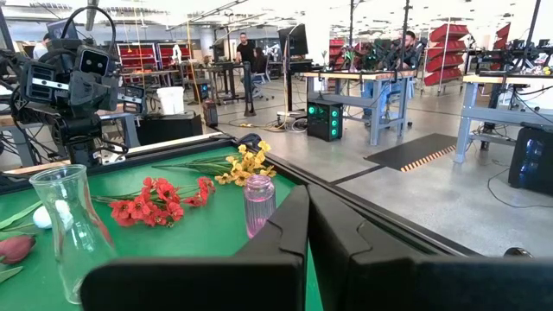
The end effector points straight at the red tulip bud after shifting 349 millimeters left and 186 millimeters down.
The range from the camera to the red tulip bud is 365 millimeters.
